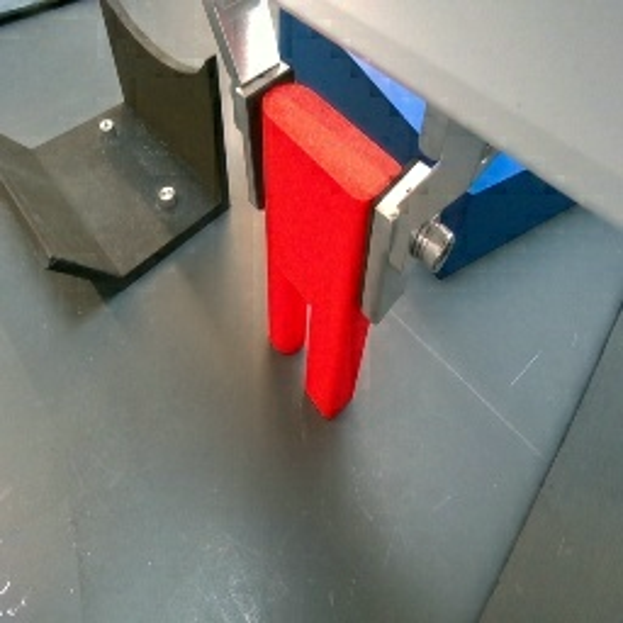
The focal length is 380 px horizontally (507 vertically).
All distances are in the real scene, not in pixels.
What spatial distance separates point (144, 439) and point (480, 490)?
15.5 centimetres

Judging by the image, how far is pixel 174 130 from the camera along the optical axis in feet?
0.808

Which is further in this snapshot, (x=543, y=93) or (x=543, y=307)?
(x=543, y=307)

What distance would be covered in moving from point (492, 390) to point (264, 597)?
13.5 centimetres

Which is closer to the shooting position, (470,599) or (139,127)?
(470,599)

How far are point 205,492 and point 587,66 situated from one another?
0.163 meters

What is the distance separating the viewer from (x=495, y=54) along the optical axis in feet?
0.219

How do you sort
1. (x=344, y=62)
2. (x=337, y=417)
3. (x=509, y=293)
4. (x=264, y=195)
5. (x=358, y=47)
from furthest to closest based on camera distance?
(x=344, y=62)
(x=509, y=293)
(x=337, y=417)
(x=264, y=195)
(x=358, y=47)

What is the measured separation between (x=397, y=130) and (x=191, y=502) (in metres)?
0.190

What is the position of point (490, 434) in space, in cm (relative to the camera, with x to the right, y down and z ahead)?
(9.1, 4.5, 18.5)

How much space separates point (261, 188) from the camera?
14.6 centimetres

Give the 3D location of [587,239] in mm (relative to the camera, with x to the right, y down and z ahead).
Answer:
(192, -37, 255)

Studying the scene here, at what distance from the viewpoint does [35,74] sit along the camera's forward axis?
0.314 meters

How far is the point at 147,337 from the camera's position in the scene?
200 mm

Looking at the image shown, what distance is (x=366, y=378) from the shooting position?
196 millimetres

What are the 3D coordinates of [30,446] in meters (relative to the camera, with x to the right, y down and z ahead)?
(-0.124, 0.046, 0.170)

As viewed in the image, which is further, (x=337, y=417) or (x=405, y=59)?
(x=337, y=417)

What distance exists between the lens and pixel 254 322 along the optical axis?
20.8cm

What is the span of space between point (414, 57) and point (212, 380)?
5.79 inches

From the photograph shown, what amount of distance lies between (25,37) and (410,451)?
16.38 inches

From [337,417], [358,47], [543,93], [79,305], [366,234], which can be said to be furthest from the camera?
[79,305]

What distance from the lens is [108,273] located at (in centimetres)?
20.1

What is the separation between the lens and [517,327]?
21.7 cm
